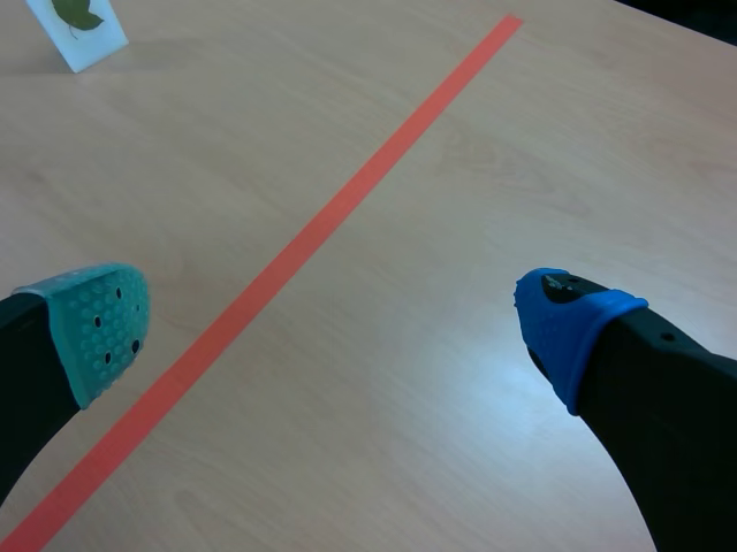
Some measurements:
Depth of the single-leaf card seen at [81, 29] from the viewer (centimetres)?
40.0 cm

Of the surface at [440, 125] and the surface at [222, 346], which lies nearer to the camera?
the surface at [222, 346]

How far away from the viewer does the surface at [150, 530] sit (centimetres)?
25.0 cm

